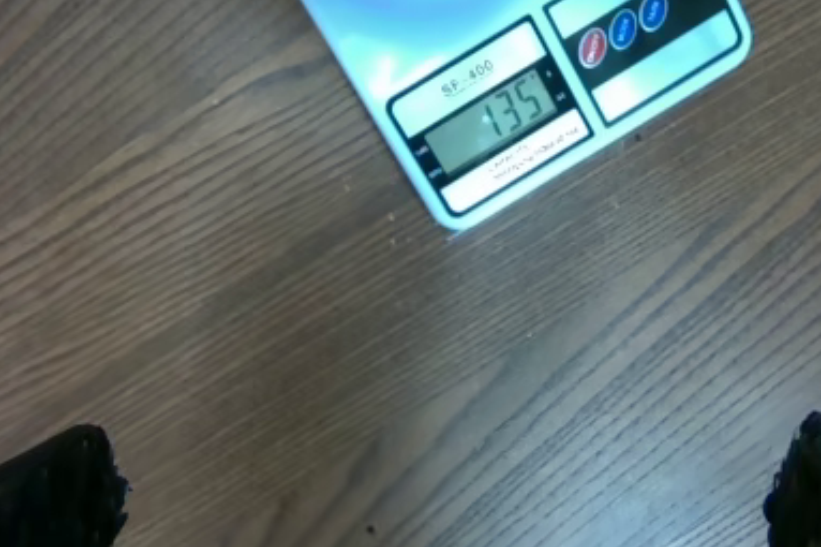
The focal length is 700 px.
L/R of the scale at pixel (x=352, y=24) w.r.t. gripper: left
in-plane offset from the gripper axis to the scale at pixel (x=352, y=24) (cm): 4.2 left, 2.1 up
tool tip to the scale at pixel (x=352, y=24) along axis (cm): 20.6
